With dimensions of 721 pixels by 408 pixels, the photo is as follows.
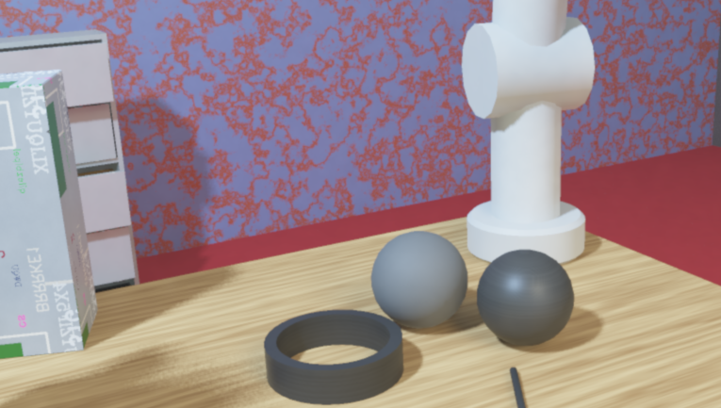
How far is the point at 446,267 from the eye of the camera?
617mm

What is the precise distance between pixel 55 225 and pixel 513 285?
0.318 metres

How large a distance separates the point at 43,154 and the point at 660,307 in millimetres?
459

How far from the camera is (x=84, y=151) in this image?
2368 millimetres

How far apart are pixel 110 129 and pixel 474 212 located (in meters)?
1.783

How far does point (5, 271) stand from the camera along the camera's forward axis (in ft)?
2.024

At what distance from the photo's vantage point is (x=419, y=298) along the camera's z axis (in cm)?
61.3

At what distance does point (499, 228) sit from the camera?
29.56 inches

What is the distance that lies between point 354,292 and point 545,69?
0.238 m

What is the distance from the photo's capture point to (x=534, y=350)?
1.985 ft

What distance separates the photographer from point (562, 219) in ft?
2.510

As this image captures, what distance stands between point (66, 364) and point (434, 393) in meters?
0.263

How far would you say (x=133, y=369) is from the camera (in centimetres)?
60.9

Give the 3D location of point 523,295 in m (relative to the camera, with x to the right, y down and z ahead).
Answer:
(0.107, 0.060, 0.578)

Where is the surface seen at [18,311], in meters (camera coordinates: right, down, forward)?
(-0.244, 0.076, 0.626)

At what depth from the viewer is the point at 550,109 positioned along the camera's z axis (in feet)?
2.412

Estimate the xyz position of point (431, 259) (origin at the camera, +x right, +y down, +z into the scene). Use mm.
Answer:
(49, 39, 616)
